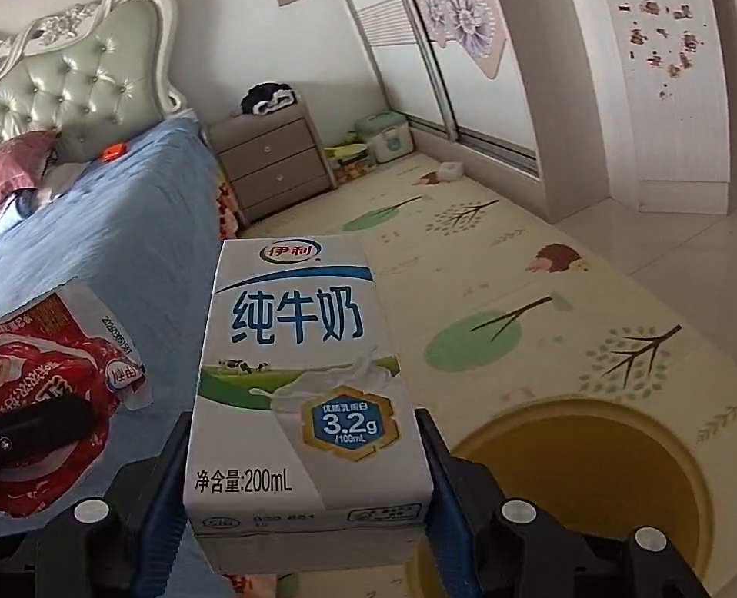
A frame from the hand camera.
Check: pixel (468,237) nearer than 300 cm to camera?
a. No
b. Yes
b
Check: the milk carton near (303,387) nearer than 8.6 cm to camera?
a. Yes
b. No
b
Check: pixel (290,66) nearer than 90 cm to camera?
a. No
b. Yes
a
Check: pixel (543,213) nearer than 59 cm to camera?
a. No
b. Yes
a
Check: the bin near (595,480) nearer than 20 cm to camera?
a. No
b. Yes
a
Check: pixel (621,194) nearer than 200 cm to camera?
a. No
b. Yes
b
